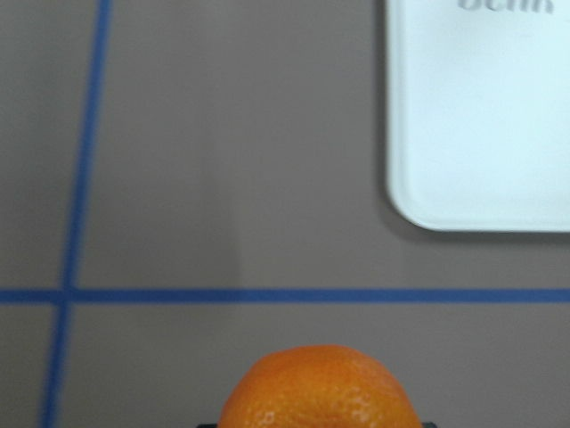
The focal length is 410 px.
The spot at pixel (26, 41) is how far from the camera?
30.3 centimeters
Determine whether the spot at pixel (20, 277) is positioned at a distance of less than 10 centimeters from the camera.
no
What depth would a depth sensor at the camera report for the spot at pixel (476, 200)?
29.6 centimeters
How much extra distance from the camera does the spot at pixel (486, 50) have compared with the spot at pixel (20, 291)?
5.2 centimeters
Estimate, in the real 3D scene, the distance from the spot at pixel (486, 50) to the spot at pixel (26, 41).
34.8 centimeters
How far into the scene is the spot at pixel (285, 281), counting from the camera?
28.2 centimeters
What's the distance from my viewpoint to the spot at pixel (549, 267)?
29.4 centimeters
